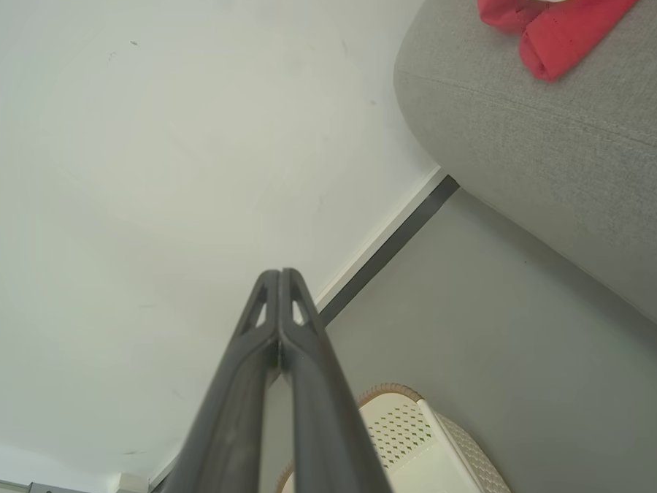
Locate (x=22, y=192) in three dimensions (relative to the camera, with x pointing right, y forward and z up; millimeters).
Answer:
(-482, 514, 85)

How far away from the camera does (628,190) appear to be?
0.697 feet

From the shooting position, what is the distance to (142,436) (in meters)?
0.840

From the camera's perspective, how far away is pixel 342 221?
681mm

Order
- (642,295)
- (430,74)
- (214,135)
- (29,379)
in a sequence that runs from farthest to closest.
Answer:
(29,379), (214,135), (430,74), (642,295)

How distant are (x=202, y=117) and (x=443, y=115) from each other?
0.347 metres

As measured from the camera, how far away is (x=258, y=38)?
1.623 feet

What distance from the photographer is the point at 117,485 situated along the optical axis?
34.31 inches

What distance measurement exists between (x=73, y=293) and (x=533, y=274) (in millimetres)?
768

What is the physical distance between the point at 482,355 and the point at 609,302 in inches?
6.68

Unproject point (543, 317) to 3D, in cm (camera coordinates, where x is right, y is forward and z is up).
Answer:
(28.5, 50.7, -9.4)

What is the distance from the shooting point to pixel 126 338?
0.694 metres

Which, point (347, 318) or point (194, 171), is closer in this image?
point (194, 171)

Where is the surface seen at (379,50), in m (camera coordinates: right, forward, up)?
(0.076, 0.544, 0.295)

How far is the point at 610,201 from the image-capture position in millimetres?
228

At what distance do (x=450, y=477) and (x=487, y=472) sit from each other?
0.353ft

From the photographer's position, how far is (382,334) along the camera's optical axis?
2.311 feet

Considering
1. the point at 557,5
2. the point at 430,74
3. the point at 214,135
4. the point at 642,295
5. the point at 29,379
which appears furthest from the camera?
the point at 29,379

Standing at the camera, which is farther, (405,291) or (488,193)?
(405,291)

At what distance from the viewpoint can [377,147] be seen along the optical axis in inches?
24.51

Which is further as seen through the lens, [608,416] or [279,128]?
[279,128]

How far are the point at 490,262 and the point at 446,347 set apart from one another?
0.500 ft

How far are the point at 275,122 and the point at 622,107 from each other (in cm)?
44.3
